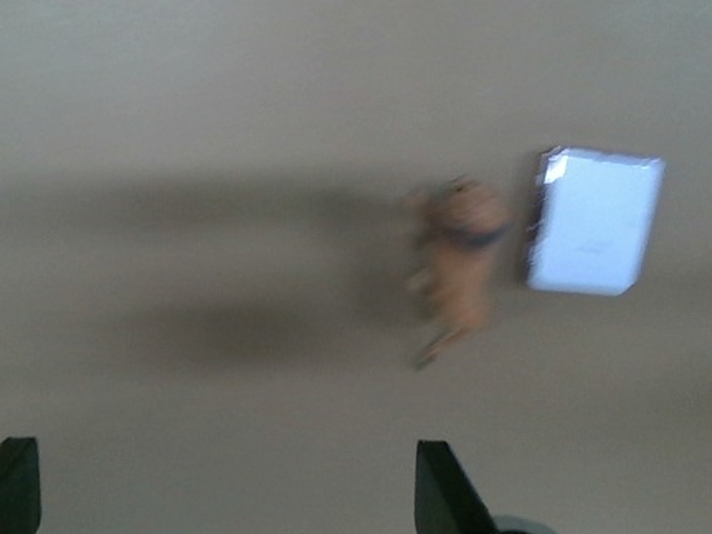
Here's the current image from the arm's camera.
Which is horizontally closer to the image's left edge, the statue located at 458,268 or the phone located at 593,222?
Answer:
the statue
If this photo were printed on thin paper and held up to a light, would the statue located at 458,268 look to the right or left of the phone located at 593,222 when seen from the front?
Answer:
left
